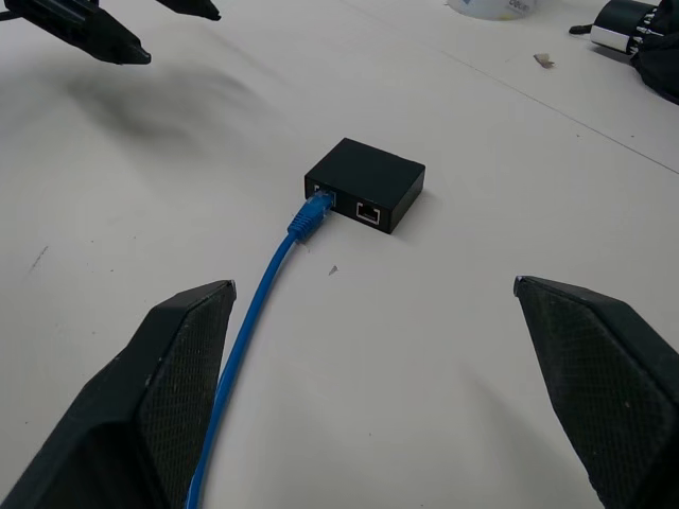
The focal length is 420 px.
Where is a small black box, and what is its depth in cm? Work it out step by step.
Location: (376, 185)
Edge pixels: (318, 162), (412, 202)
Size in the image = sqrt((412 - 318)^2 + (202 - 162)^2) = 102 px
Actual size: about 5.5 cm
Depth = focal length * actual size / size in the image = 420 * 5.5 / 102 = 22.6 cm
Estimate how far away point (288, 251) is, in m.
0.204
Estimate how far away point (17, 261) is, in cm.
20.2
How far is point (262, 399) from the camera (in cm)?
15.6
